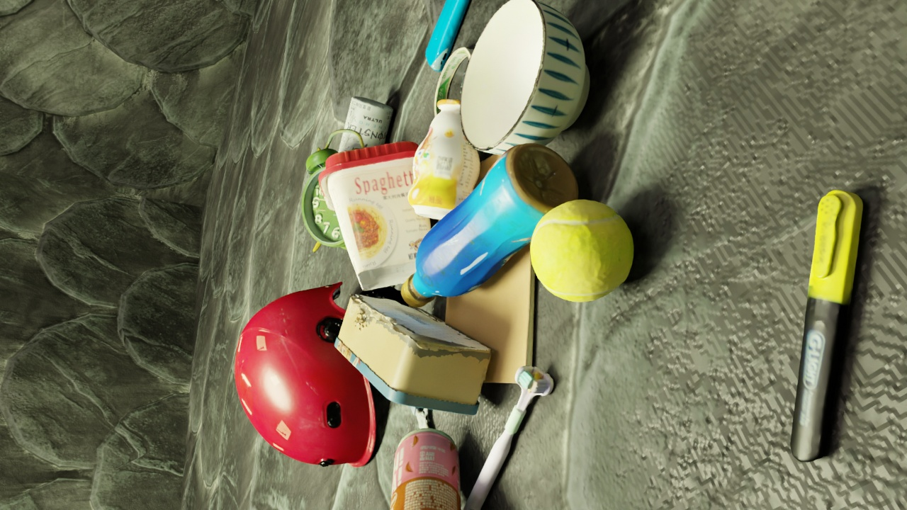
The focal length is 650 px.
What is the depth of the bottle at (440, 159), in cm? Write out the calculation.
Edge pixels: (454, 99), (438, 220)
Real span across the view ≈ 11.3 cm
Apparent span = √((454 - 438)² + (220 - 99)²) = 122 px
Distance = focal length · real span / apparent span = 650 · 11.3 / 122 = 60.2 cm
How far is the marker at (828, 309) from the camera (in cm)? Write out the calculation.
Edge pixels: (841, 191), (810, 460)
Real span across the view ≈ 12.3 cm
Apparent span = √((841 - 810)² + (460 - 191)²) = 271 px
Distance = focal length · real span / apparent span = 650 · 12.3 / 271 = 29.5 cm
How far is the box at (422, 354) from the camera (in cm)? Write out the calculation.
Edge pixels: (339, 332), (483, 382)
Real span across the view ≈ 13.6 cm
Apparent span = √((483 - 339)² + (382 - 332)²) = 152 px
Distance = focal length · real span / apparent span = 650 · 13.6 / 152 = 58.2 cm
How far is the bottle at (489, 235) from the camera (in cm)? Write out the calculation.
Edge pixels: (405, 301), (561, 156)
Real span across the view ≈ 17.5 cm
Apparent span = √((561 - 405)² + (301 - 156)²) = 213 px
Distance = focal length · real span / apparent span = 650 · 17.5 / 213 = 53.4 cm
